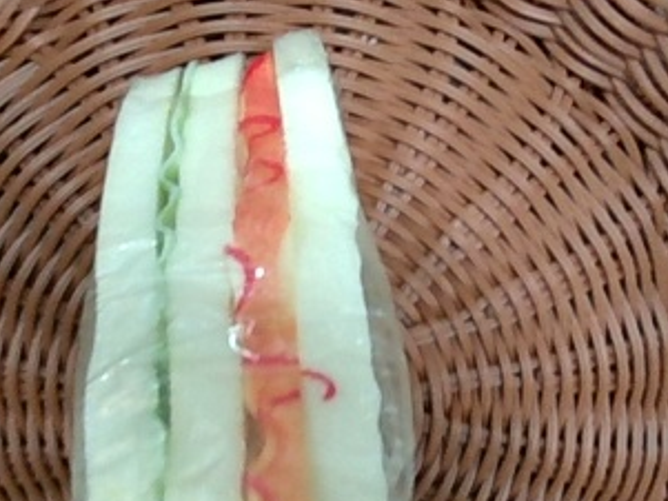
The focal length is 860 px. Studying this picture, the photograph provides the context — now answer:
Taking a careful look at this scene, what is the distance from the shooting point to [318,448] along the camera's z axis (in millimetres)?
129

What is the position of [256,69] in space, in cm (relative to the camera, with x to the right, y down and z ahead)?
(-1.6, -3.7, 17.7)

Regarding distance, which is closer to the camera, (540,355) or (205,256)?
(205,256)

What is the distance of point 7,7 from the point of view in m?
0.201

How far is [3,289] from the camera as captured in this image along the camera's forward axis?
8.62 inches

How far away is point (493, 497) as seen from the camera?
22.5 centimetres

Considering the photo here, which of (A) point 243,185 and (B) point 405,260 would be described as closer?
(A) point 243,185

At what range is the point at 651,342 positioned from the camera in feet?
0.717

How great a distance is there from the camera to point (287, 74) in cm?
17.3

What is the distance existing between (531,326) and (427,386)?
0.031 metres

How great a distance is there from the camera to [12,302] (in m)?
0.218

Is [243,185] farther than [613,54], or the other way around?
[613,54]

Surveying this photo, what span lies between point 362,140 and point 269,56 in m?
0.040

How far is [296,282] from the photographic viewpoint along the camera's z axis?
0.472 ft

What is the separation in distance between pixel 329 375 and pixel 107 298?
0.140ft

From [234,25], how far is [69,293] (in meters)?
0.079

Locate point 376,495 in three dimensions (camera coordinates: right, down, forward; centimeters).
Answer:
(0.6, 3.6, 12.6)
